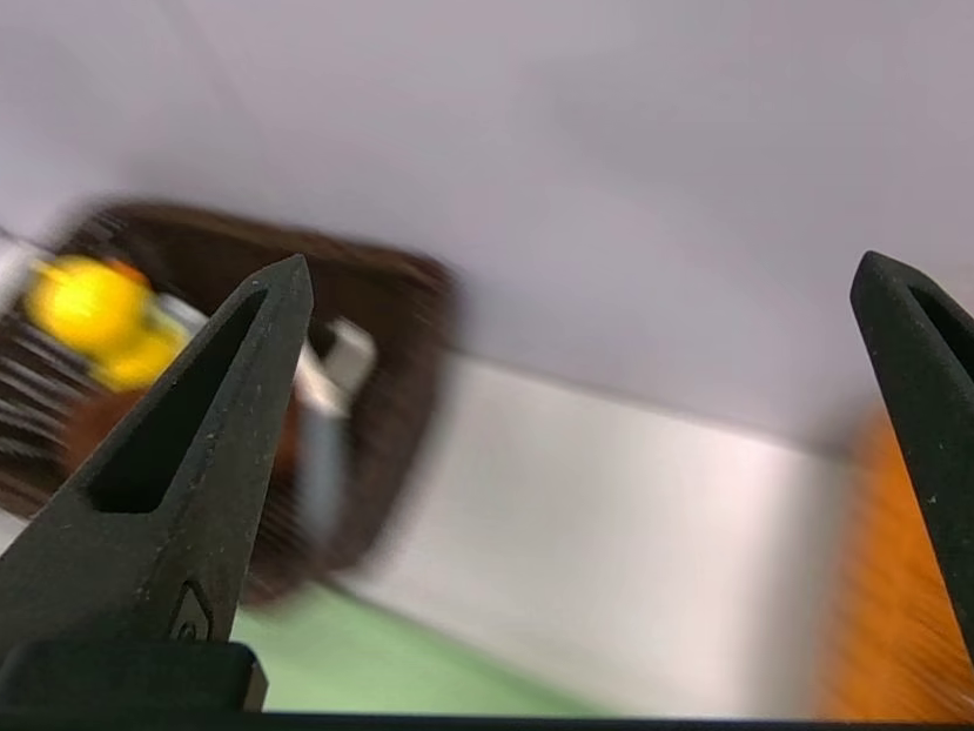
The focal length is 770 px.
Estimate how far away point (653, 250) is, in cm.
33.8
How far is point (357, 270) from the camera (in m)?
0.424
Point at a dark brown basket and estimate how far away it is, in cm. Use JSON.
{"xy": [195, 250], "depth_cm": 48.9}
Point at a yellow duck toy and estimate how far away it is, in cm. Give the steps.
Location: (91, 300)
Edge pixels: (72, 348), (142, 275)
Span in pixels = √((142 - 72)² + (348 - 275)²) = 101 px
True span ≈ 5.9 cm
Depth = focal length · true span / span in pixels = 770 · 5.9 / 101 = 45.0 cm
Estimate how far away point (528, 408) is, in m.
0.472
